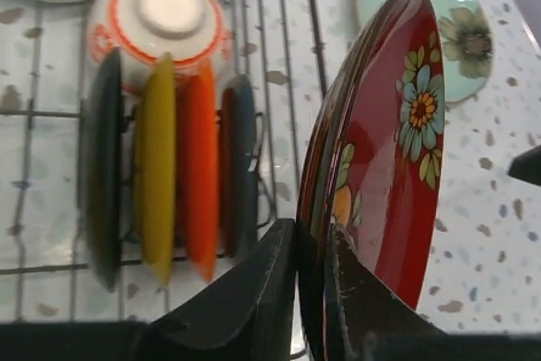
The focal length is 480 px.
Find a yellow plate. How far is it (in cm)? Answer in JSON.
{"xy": [156, 185], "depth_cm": 24.7}
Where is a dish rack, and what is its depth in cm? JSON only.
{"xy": [14, 66], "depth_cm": 35.4}
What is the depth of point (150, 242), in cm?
26.3
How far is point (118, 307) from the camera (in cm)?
34.2
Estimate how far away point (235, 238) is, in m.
0.291
